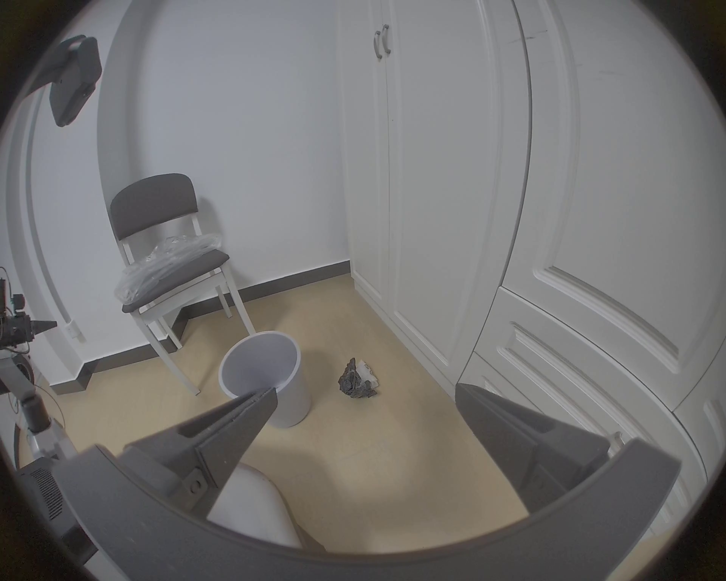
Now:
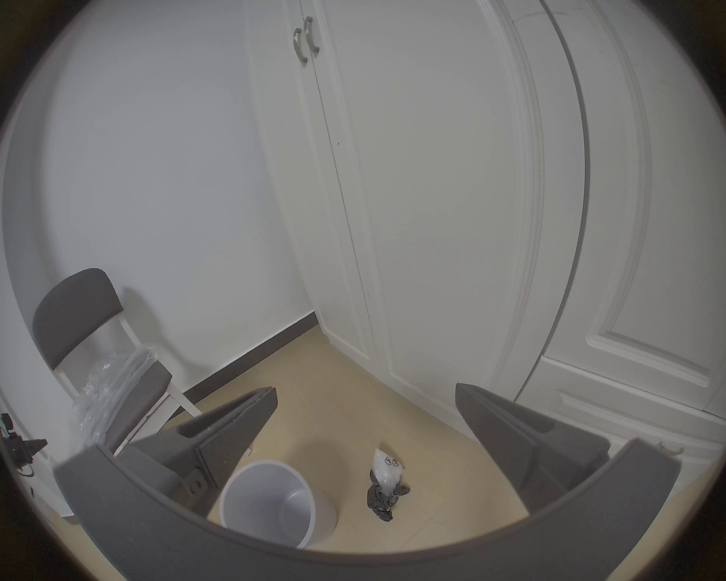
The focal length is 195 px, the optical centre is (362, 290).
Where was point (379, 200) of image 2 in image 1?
[412, 164]
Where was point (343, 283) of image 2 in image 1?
[378, 228]
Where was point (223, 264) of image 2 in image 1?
[288, 199]
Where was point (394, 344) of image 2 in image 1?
[402, 281]
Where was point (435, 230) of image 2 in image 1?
[440, 185]
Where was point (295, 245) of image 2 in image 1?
[349, 195]
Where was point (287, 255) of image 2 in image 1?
[340, 206]
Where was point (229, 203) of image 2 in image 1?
[305, 153]
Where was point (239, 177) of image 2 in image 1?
[317, 134]
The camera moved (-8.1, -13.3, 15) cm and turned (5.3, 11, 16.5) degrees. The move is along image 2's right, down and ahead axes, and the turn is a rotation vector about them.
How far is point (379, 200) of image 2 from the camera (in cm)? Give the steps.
Same point in image 1: (412, 164)
Lens distortion: too large to triangulate
Depth by eye ≈ 32.5 cm
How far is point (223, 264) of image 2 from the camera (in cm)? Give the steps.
Same point in image 1: (288, 199)
Lens distortion: too large to triangulate
Depth by eye ≈ 73.8 cm
